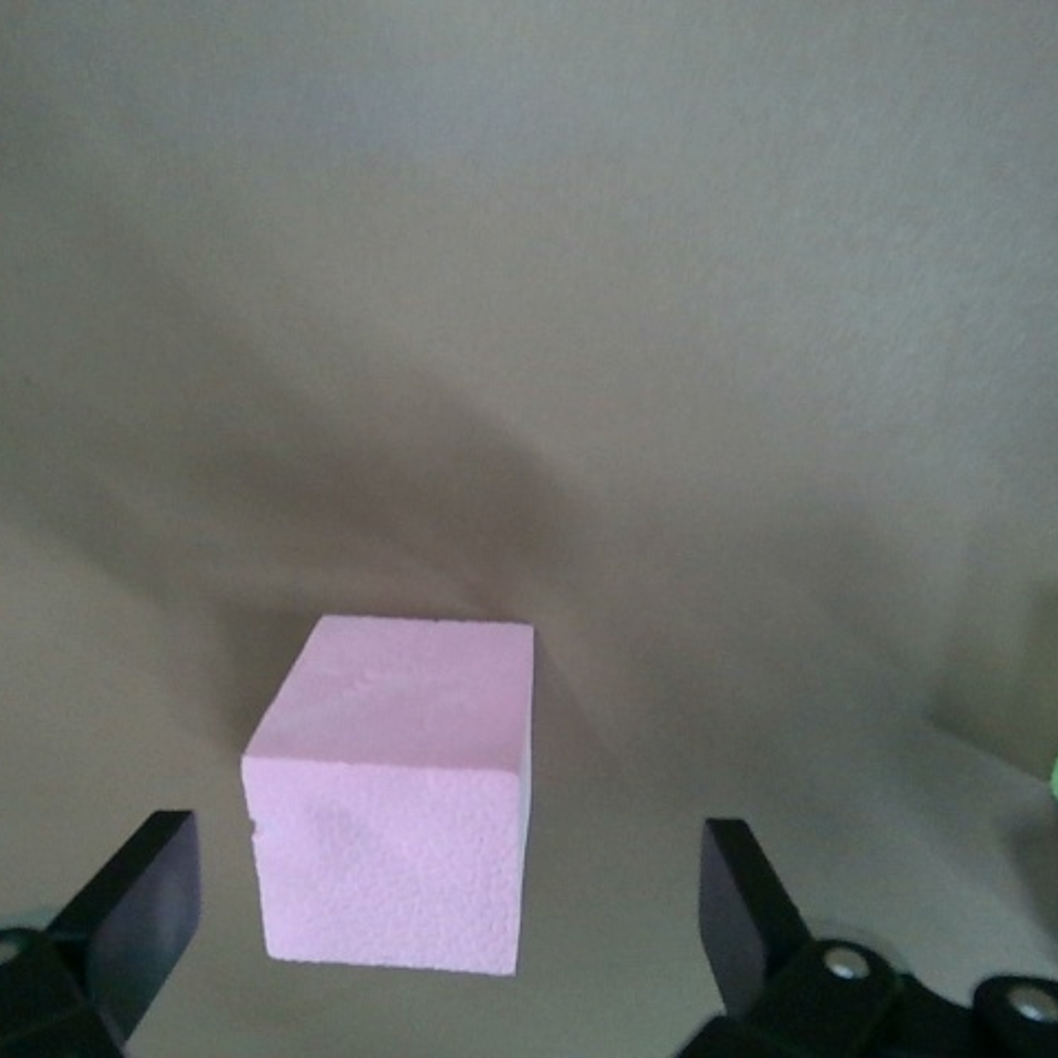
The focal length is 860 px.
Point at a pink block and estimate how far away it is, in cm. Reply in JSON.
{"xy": [389, 759], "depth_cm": 17.5}
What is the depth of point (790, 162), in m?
0.183
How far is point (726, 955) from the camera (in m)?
0.132
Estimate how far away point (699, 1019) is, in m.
0.283
